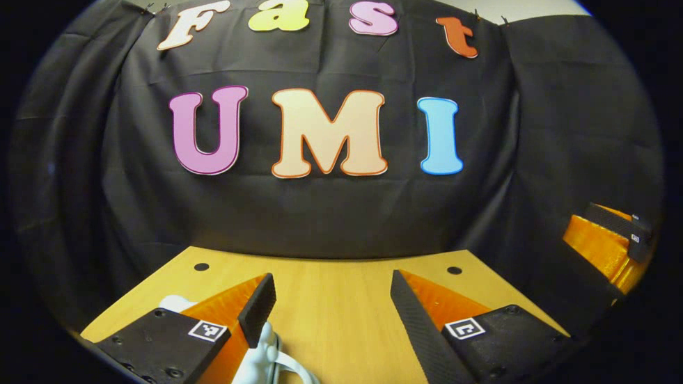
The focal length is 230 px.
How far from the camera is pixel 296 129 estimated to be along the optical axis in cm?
60.7

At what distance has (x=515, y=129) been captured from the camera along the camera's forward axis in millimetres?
631

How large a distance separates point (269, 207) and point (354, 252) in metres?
0.328

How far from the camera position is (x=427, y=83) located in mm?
603

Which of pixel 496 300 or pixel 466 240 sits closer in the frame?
pixel 496 300

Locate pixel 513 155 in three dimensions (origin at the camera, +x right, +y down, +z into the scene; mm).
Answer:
(671, -153, 666)

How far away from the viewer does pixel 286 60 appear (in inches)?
21.16

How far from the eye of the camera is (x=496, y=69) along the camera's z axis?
587mm

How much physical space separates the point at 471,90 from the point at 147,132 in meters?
1.190

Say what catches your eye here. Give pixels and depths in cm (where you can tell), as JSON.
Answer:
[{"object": "wooden table", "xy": [340, 318], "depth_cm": 45.6}, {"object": "pale suitcase", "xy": [257, 375]}]

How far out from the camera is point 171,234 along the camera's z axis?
0.675 m

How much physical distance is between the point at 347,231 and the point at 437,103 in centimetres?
56.0

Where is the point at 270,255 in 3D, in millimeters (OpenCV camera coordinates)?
(-245, 254, 721)

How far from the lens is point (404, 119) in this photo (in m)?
0.630

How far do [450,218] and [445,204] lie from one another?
6.7 cm

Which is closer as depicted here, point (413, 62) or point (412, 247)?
point (413, 62)

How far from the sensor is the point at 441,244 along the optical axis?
2.466 feet
